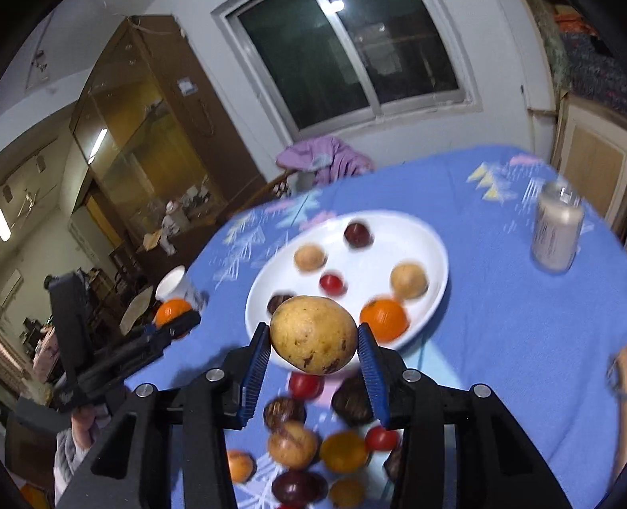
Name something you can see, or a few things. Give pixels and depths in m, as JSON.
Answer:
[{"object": "yellow speckled fruit", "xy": [313, 334], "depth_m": 0.103}, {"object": "white plate", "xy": [437, 242], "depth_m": 0.260}, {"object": "blue-clothed counter", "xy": [492, 334], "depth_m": 0.181}, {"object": "orange", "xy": [172, 310], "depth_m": 0.217}]

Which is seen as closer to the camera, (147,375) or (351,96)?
(147,375)

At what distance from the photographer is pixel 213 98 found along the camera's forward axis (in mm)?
1151

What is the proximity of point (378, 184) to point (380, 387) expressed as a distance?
0.480 m

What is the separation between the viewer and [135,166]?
124.0cm

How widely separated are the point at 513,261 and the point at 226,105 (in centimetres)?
158.3

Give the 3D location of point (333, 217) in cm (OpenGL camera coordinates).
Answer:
(3.8, 7.1, -47.2)

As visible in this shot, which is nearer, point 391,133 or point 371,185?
point 371,185

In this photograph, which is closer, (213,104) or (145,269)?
(213,104)

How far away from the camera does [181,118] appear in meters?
0.953

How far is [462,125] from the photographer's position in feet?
3.249

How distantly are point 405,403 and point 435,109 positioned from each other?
4.648ft

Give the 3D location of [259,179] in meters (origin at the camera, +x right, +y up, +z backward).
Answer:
(-0.341, 0.477, -1.485)

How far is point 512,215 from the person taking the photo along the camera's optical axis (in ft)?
0.896

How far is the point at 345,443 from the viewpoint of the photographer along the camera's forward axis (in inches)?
5.65

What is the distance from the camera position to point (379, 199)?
0.452 meters

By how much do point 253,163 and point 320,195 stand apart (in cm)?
107.1

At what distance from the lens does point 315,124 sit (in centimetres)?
137.7
